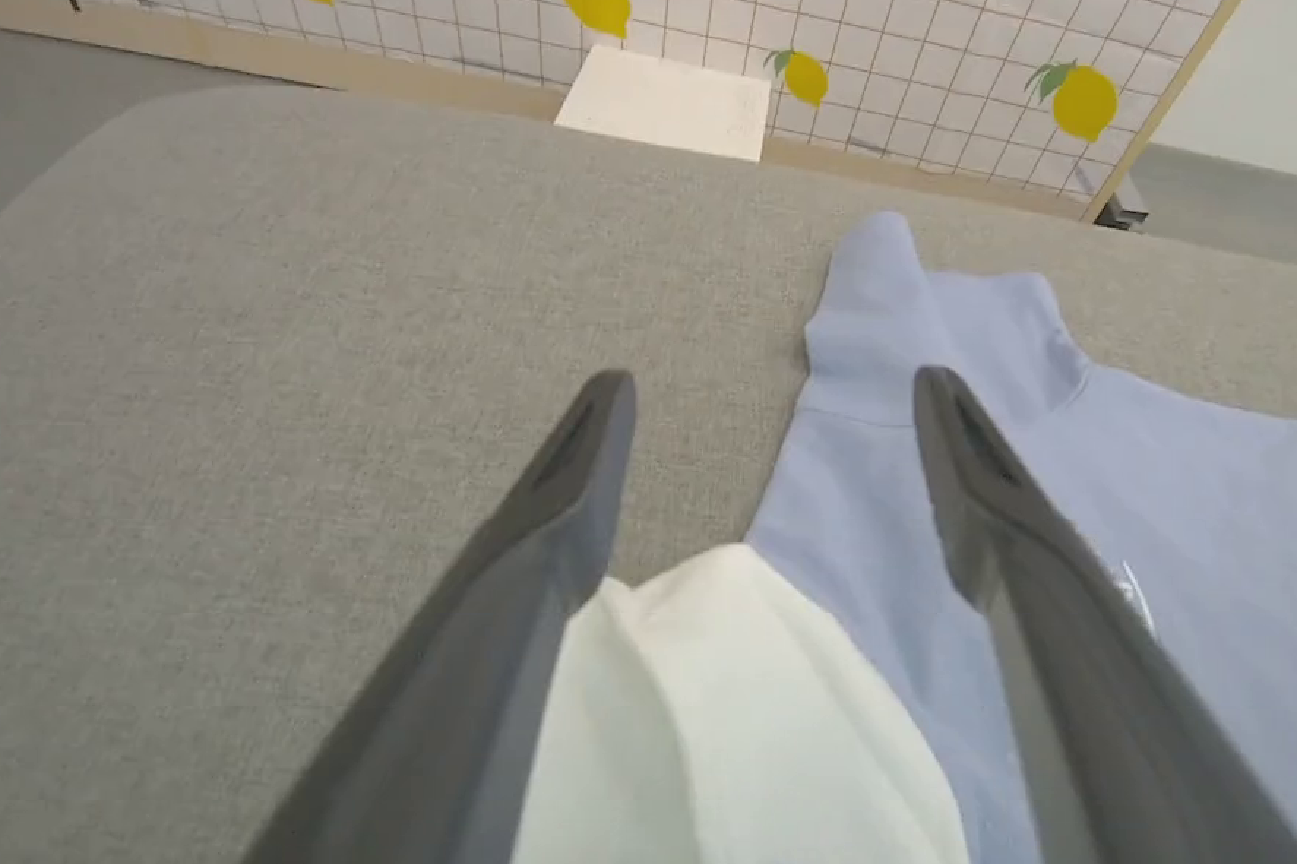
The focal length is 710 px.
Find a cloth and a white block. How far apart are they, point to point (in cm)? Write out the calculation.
Cloth: at (733, 774), depth: about 19.1 cm
White block: at (642, 98), depth: about 80.5 cm
Difference in the image plane: about 40.7 cm
Depth difference = 80.5 - 19.1 = 61.4 cm
Distance = sqrt(difference in the image plane^2 + depth difference^2) = sqrt(40.7^2 + 61.4^2) = 73.7 cm
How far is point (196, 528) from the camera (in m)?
0.216
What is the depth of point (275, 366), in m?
0.257
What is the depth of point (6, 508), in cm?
21.4
